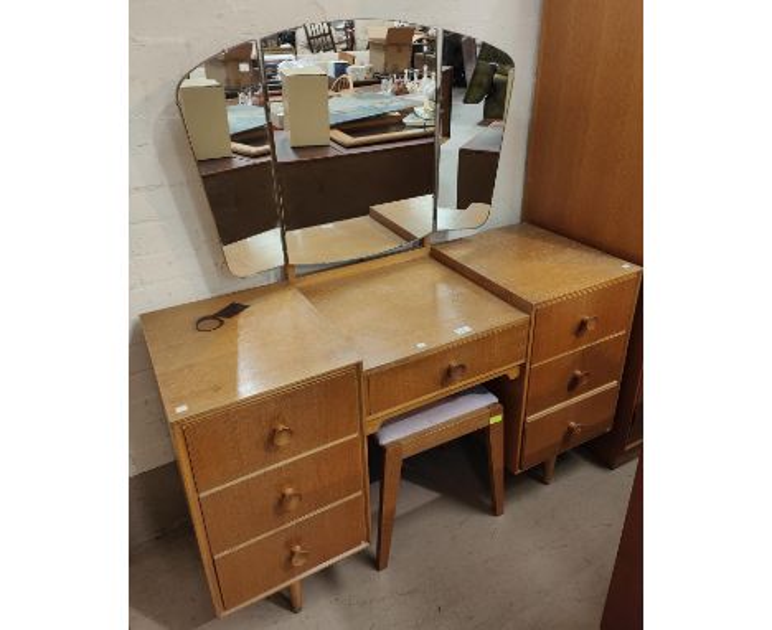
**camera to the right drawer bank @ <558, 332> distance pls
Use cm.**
About 215.4 centimeters

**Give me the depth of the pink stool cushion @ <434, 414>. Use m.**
About 2.151 meters

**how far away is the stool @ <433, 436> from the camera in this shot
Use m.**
About 2.132 meters

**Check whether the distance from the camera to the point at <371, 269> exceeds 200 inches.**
No

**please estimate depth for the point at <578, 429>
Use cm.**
About 236.3 centimeters

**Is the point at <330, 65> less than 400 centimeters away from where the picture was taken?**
Yes

